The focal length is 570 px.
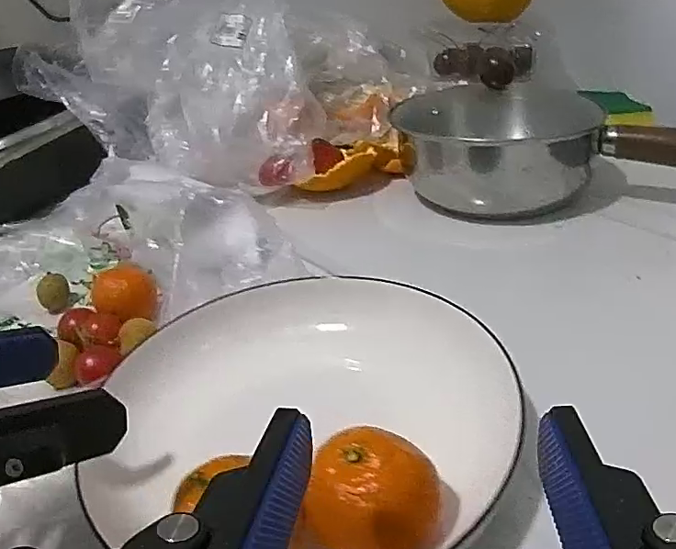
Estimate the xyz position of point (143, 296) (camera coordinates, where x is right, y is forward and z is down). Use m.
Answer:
(-0.113, 0.314, 0.013)

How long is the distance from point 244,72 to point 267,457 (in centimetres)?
40.1

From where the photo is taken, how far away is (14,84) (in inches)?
22.75

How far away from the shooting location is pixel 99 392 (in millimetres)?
150

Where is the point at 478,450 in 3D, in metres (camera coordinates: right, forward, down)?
(0.048, 0.187, 0.062)

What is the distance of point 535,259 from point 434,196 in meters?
0.096

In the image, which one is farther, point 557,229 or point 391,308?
point 557,229

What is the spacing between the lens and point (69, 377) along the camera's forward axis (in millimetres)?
279

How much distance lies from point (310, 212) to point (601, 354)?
0.255 meters

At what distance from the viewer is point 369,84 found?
20.16 inches

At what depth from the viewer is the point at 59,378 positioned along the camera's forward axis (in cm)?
27.7

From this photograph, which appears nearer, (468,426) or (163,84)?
(468,426)

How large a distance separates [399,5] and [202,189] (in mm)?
395

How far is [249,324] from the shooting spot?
0.277 meters

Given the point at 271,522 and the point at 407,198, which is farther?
the point at 407,198

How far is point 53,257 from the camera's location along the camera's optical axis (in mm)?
414

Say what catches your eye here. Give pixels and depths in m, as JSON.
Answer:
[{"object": "tabletop", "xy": [615, 294], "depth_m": 0.287}]

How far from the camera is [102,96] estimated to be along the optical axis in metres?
0.535
